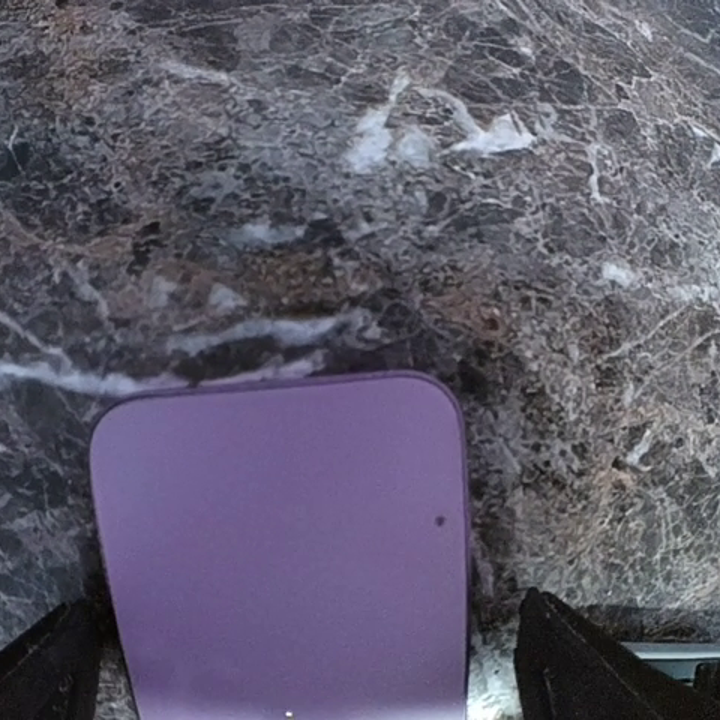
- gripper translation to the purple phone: Left 0.01 m, up 0.02 m, forward 0.00 m
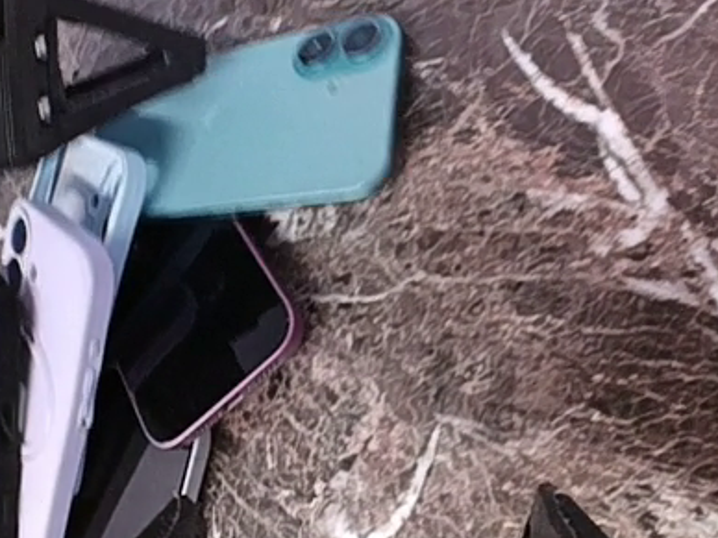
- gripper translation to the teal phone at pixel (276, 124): Left 0.03 m, up 0.02 m, forward 0.15 m
